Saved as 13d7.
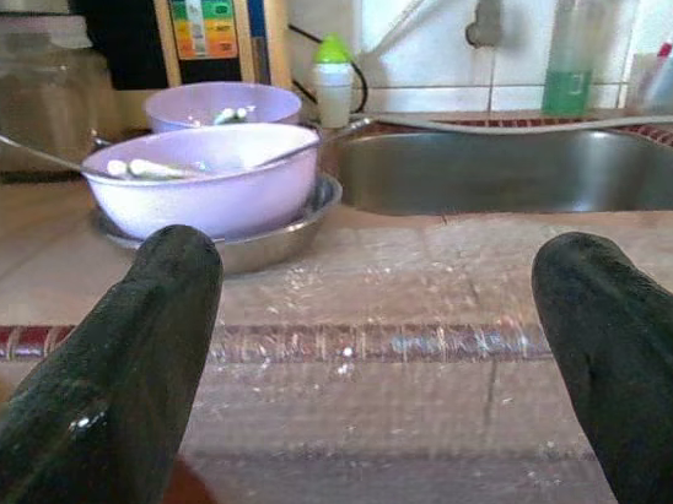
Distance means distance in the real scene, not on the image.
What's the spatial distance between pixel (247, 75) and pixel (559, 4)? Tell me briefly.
Just about 17.0 inches.

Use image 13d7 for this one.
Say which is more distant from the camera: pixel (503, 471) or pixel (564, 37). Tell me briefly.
I think pixel (564, 37).

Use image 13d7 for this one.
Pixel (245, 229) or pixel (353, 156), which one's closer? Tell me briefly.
Pixel (245, 229), I think.

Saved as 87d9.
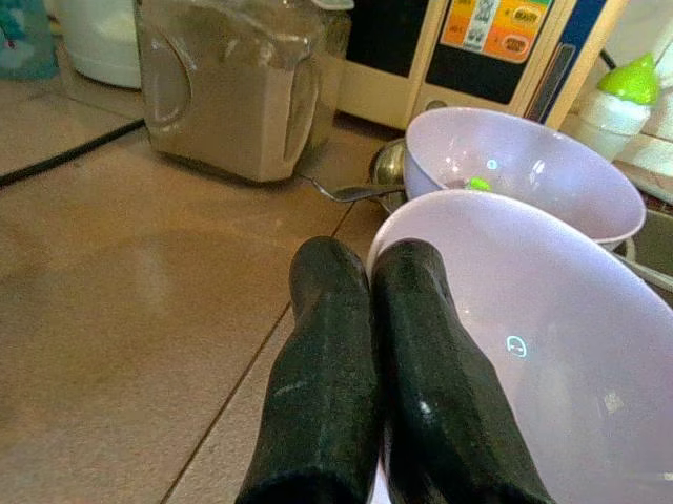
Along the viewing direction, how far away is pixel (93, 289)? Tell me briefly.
That's 8.1 inches.

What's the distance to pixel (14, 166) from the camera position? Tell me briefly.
10.7 inches, roughly.

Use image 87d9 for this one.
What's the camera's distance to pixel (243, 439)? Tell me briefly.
About 6.5 inches.

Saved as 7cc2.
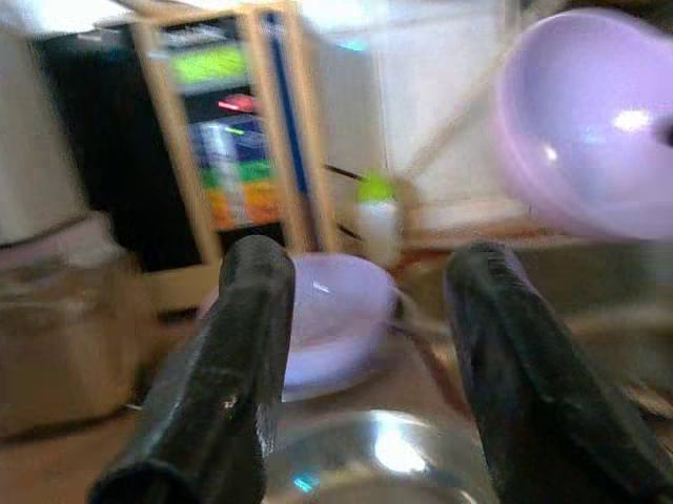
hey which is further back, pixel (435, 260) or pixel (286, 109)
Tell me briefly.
Pixel (435, 260) is further.

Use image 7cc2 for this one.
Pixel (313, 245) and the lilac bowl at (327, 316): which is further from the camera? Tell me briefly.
Farther: pixel (313, 245)

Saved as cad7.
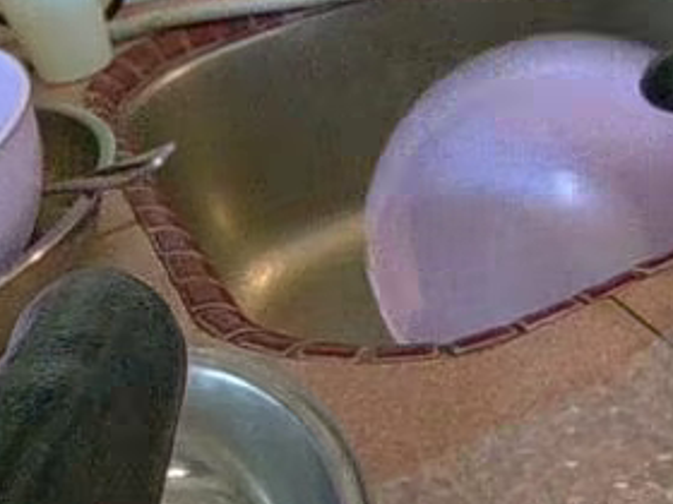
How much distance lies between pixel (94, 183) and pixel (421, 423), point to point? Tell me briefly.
Close to 5.4 inches.

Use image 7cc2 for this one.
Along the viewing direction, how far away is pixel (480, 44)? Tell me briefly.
Estimated at 21.4 inches.

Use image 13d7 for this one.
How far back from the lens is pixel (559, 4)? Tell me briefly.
Pixel (559, 4) sits about 25.5 inches away.

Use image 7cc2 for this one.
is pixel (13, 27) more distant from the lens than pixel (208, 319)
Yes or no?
Yes

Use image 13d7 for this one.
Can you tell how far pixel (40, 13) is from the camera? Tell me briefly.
Approximately 17.5 inches.

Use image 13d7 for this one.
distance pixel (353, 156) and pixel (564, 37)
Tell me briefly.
About 13.0 inches.

